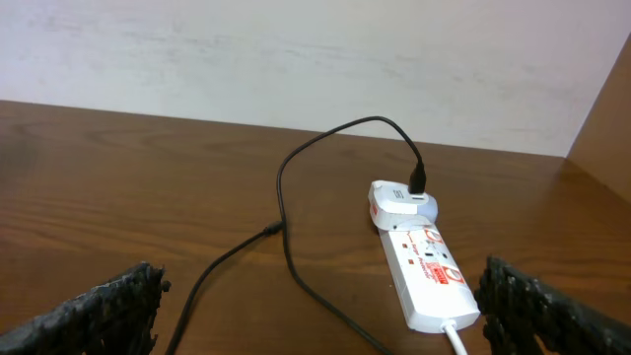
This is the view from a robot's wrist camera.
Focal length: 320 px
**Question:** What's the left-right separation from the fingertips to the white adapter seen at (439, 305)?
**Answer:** For the white adapter seen at (439, 305): 10.7 centimetres to the right.

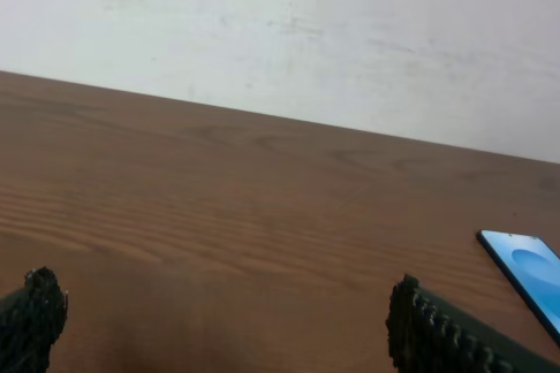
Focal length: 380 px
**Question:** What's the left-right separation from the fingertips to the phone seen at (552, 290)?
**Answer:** For the phone seen at (552, 290): 30.9 centimetres to the right.

